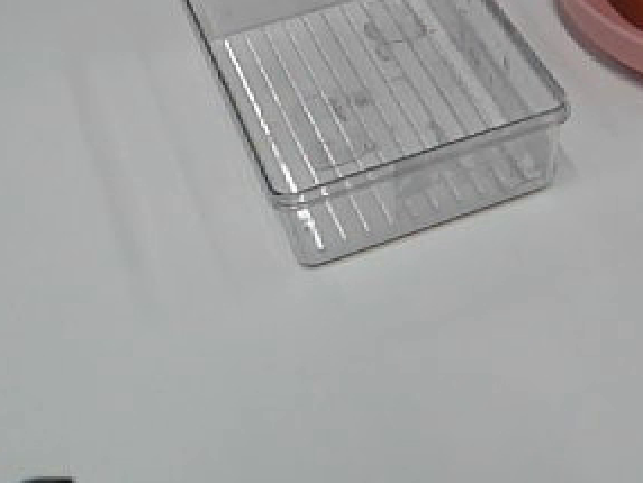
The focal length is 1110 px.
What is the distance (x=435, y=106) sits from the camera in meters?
0.540

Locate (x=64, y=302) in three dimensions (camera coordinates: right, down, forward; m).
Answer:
(-0.107, 0.026, 0.485)

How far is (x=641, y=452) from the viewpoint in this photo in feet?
1.306

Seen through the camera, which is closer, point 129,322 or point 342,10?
point 129,322

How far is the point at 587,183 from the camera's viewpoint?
493 mm

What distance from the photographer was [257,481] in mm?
413

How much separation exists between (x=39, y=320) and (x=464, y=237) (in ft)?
0.596

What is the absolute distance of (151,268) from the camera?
0.492 m

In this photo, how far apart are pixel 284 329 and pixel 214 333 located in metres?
0.028

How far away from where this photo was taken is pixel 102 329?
47.2 cm

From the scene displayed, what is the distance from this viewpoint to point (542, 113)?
0.458 m

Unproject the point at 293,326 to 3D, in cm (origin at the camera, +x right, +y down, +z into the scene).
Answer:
(-1.1, 3.5, 46.0)

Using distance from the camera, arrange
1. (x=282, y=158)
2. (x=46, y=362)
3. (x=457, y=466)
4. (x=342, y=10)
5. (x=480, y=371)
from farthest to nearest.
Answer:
(x=342, y=10)
(x=282, y=158)
(x=46, y=362)
(x=480, y=371)
(x=457, y=466)

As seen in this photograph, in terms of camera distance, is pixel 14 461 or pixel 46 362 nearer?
pixel 14 461

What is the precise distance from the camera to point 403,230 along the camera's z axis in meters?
0.483

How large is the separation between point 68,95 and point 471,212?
0.219 metres

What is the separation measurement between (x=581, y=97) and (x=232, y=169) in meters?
0.172

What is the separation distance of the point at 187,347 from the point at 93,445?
0.176 ft

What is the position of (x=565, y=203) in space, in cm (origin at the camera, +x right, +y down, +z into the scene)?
(10.9, -1.7, 48.7)

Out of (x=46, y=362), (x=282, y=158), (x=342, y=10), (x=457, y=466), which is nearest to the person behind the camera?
(x=457, y=466)

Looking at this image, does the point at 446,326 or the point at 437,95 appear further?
the point at 437,95

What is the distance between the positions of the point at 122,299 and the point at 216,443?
88mm

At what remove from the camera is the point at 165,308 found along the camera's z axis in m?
0.475
